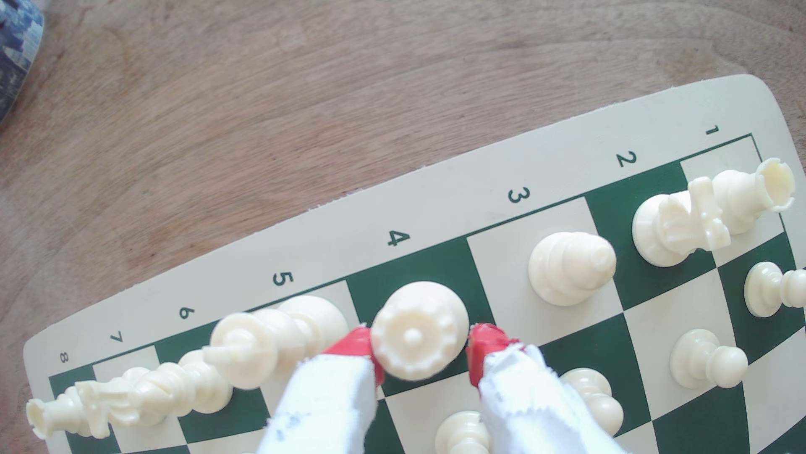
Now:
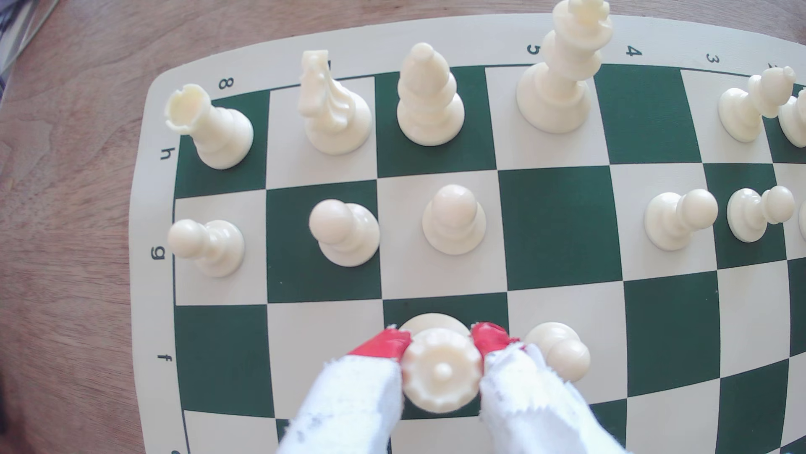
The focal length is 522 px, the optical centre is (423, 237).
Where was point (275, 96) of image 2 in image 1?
[98, 370]
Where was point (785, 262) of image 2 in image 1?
[647, 425]
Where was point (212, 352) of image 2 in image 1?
out of view
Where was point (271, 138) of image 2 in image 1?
hidden
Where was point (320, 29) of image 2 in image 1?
[106, 293]
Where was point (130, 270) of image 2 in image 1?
out of view
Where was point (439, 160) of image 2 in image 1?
[227, 422]
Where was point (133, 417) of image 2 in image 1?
out of view
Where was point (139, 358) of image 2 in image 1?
out of view
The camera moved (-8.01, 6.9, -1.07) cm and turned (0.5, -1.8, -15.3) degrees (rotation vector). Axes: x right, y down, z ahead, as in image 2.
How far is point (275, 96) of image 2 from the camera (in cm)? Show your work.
In image 1: (98, 370)
Lens distortion: too large to triangulate
Depth ≈ 17.2 cm
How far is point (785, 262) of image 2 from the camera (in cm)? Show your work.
In image 1: (647, 425)
Lens distortion: too large to triangulate
Depth ≈ 14.9 cm
